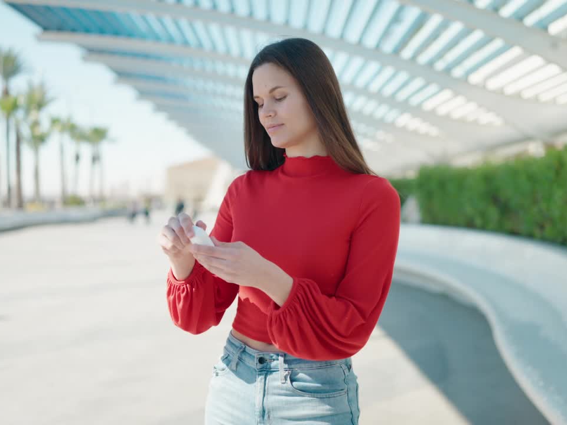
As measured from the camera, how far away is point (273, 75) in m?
1.38

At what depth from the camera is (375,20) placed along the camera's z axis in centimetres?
1689

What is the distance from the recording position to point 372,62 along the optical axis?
20781 millimetres

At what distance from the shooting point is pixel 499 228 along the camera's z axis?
8009 mm

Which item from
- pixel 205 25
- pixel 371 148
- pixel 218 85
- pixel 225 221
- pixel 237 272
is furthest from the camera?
pixel 371 148

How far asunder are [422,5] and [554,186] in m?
8.72

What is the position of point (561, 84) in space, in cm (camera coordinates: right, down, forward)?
(955, -439, 1864)

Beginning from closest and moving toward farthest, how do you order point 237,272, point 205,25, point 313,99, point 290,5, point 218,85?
point 237,272 → point 313,99 → point 290,5 → point 205,25 → point 218,85

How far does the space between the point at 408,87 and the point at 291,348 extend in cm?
2304

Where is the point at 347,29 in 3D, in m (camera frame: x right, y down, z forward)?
(2.10, -5.97, 17.89)

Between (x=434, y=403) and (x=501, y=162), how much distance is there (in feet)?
17.5

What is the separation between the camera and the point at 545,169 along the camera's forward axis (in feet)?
20.3

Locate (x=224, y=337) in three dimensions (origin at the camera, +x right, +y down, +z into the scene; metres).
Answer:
(-0.56, 1.18, 5.21)

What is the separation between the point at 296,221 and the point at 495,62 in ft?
61.4

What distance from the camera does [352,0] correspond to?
50.3 ft

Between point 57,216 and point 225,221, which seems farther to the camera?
point 57,216

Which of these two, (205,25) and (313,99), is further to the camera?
(205,25)

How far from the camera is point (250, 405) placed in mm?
1376

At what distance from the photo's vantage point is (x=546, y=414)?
8.40 feet

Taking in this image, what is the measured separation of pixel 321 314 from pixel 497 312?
13.0 feet

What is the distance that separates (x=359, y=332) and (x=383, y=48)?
1885cm

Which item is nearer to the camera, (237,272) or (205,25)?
(237,272)

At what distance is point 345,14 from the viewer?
16334mm
